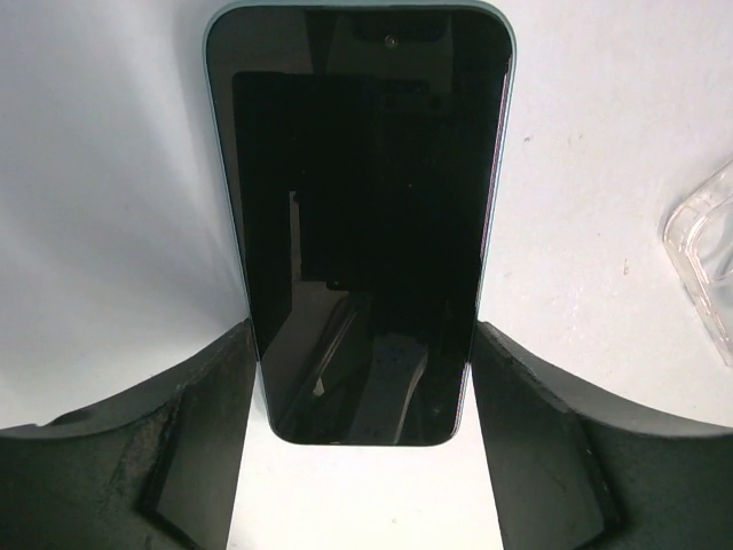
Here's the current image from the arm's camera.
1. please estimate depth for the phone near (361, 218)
4.7 inches.
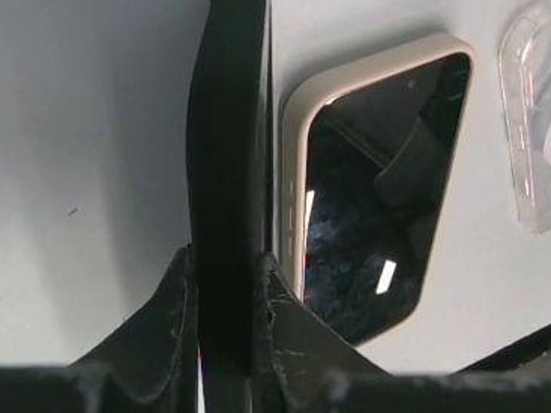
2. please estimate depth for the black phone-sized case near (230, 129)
3.7 inches.
